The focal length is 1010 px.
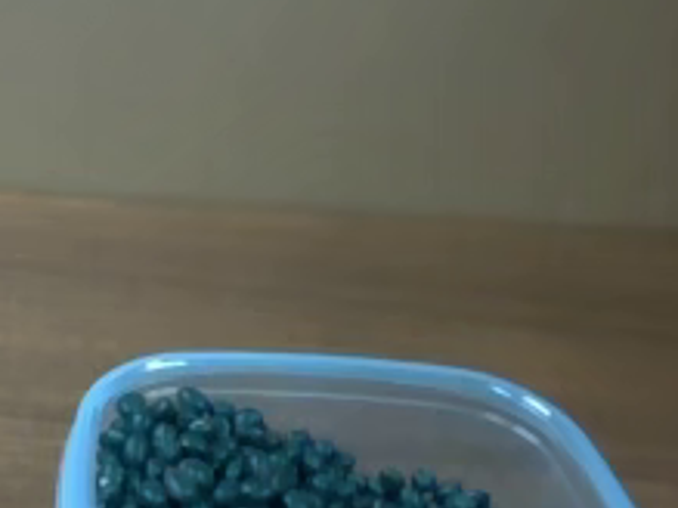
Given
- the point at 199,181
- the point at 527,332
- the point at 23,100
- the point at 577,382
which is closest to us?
the point at 577,382

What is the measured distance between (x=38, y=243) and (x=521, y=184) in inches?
12.14

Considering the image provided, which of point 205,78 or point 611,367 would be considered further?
point 205,78

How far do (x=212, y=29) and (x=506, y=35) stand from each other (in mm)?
174

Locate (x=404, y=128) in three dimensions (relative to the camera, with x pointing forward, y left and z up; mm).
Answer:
(643, -36, 78)

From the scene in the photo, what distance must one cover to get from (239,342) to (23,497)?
156mm

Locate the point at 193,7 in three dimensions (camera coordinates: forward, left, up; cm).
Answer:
(58.4, 8.6, 14.5)

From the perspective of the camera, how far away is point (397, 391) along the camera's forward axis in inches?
13.76

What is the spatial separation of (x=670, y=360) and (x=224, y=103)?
0.914 ft

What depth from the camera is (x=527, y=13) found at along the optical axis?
2.047 feet

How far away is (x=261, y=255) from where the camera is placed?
1.918 ft

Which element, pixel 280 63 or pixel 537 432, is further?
pixel 280 63

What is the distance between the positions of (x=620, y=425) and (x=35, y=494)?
264 mm

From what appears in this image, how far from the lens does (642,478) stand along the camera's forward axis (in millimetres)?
454

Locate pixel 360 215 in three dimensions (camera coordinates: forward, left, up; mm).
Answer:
(656, -10, 25)

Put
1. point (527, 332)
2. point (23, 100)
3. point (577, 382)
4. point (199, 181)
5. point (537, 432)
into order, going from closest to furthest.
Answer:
point (537, 432)
point (577, 382)
point (527, 332)
point (23, 100)
point (199, 181)

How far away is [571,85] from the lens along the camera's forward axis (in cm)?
65.0

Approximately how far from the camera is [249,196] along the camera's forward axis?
64.5 centimetres

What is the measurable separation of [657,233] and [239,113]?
279 millimetres

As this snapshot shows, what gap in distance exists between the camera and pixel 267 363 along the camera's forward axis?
34.1cm

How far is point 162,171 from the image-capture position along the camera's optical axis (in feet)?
2.06

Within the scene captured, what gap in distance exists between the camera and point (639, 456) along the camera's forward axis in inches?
18.43
